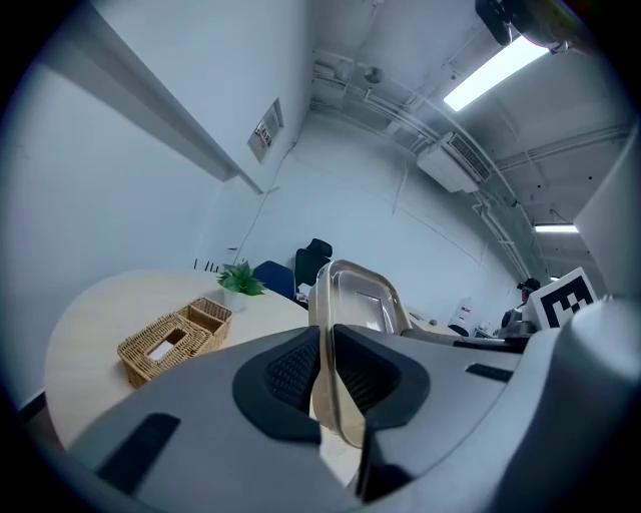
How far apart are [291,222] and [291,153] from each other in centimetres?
97.3

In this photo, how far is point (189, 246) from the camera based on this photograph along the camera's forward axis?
102.6cm

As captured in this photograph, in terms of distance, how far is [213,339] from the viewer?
27.9 centimetres

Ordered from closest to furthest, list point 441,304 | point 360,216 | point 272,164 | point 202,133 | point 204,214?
1. point 202,133
2. point 204,214
3. point 272,164
4. point 360,216
5. point 441,304

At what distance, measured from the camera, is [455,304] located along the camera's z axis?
94.81 inches

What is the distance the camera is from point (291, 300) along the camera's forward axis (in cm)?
116.9

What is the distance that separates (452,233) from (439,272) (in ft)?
2.442

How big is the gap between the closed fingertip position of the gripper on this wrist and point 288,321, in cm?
61.4

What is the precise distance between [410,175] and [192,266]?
9.984ft

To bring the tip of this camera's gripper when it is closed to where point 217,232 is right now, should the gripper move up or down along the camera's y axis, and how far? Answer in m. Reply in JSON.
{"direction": "up", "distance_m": 0.245}

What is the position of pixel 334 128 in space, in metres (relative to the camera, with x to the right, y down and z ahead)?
(0.173, -1.821, 1.856)

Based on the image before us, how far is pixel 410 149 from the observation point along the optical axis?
1905 mm

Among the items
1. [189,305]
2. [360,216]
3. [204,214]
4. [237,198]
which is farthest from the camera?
[360,216]

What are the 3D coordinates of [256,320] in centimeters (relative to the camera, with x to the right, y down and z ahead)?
(-25.9, 26.9, 54.5)

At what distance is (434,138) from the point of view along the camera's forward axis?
147.4 cm

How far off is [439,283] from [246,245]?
3.181 metres

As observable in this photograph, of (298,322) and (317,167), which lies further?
(317,167)

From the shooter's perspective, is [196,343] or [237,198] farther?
[237,198]

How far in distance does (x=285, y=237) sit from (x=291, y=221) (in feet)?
0.732

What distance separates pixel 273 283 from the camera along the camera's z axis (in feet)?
3.878

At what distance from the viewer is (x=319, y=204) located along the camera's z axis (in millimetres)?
1954

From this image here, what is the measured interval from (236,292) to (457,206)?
11.314 feet

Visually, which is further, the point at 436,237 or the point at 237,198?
the point at 436,237

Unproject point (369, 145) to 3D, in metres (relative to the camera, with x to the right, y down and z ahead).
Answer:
(0.700, -1.599, 1.936)

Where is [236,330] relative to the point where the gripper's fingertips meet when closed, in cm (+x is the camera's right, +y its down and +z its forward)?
(-29.6, 20.9, 32.9)

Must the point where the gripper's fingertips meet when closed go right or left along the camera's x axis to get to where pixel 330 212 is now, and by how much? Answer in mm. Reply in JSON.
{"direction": "right", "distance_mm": 96}

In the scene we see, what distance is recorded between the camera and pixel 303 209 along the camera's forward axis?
1931 millimetres
